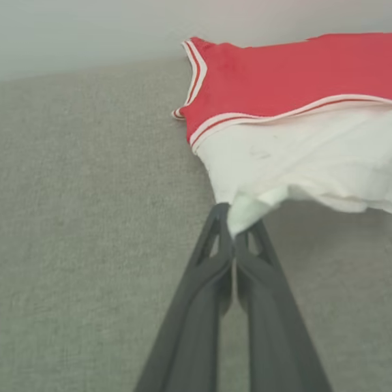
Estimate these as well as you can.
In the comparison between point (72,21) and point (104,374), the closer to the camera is point (104,374).
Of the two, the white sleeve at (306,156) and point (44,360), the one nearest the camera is the white sleeve at (306,156).
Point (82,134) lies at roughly 11.7 in from the camera.
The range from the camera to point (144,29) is 19.8 in.
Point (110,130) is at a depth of 11.6 in.
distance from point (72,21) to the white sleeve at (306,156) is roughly 18.1 in
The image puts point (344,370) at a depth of 6.3 in.
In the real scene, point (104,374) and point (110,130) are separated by 7.4 in, point to point.
